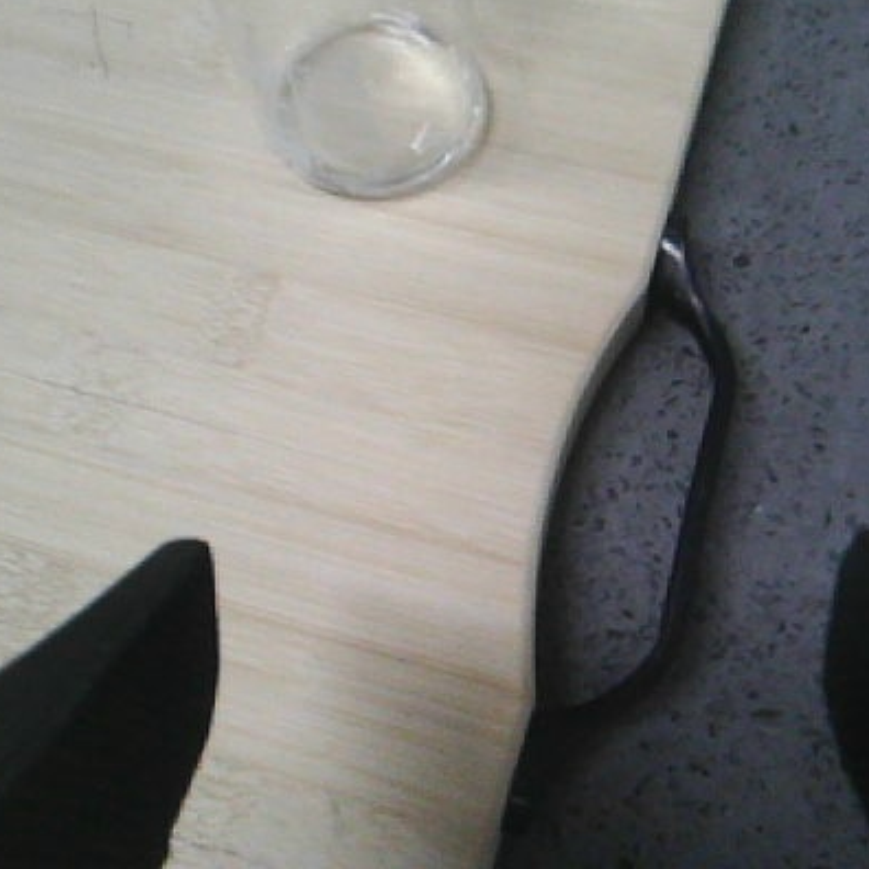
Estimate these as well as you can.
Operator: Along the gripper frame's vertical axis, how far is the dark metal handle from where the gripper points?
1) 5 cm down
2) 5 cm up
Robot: 1)
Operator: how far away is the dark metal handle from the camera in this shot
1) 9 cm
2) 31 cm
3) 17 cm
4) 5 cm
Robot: 3)
